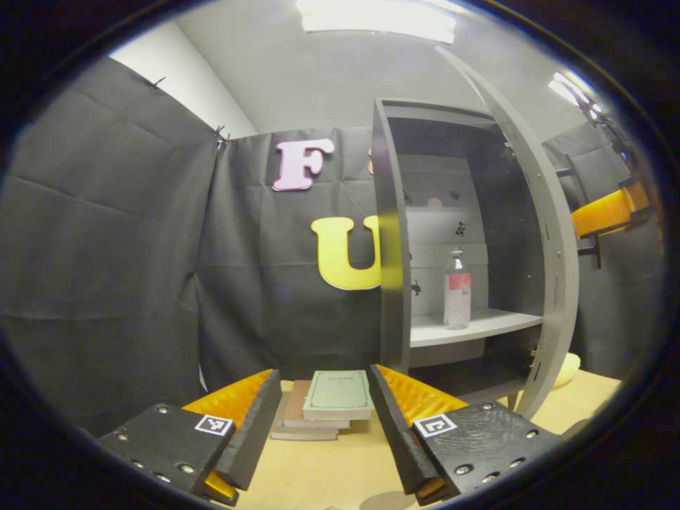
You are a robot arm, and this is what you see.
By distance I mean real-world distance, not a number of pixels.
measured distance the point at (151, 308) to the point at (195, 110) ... 157.8 cm
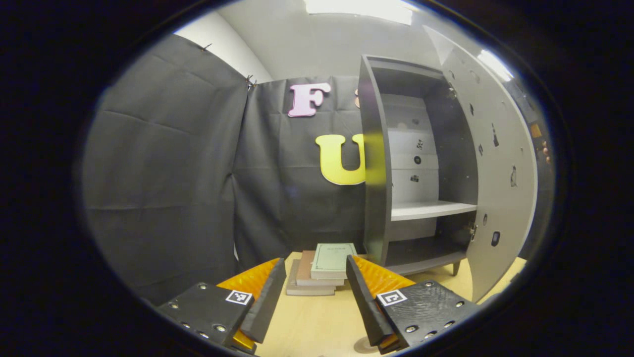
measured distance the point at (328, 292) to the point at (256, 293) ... 50.7 cm
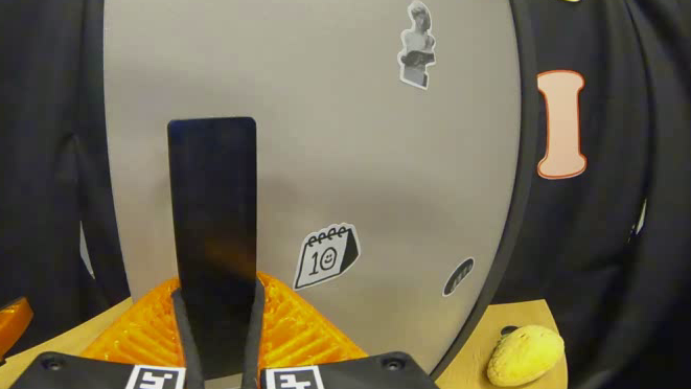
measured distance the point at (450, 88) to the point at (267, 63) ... 11.8 cm
